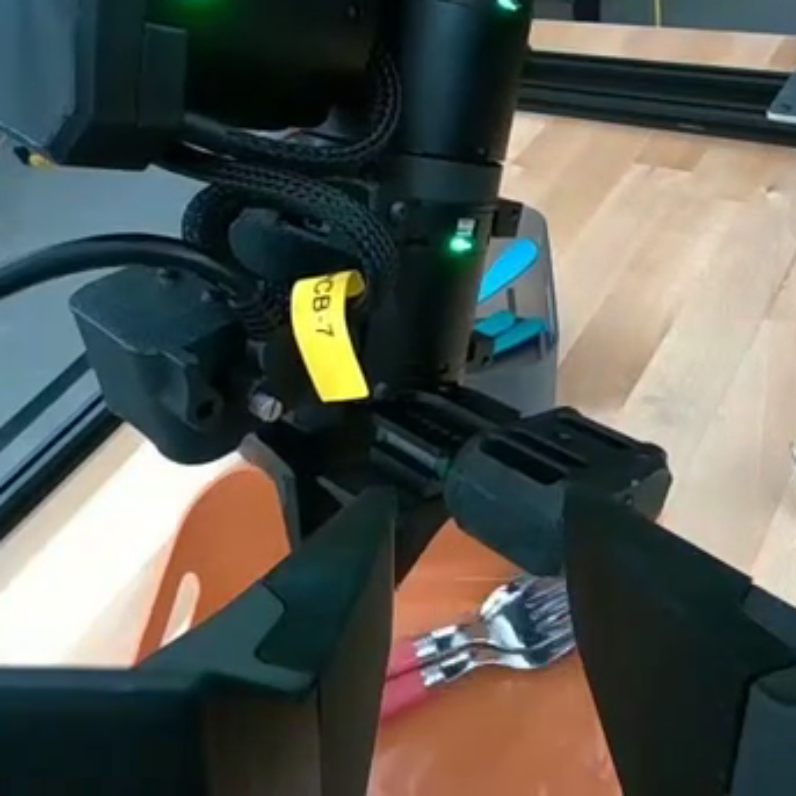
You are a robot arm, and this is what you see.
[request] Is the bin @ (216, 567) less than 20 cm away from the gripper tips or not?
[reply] no
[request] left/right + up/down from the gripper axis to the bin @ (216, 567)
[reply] 10.2 cm to the left, 15.1 cm down
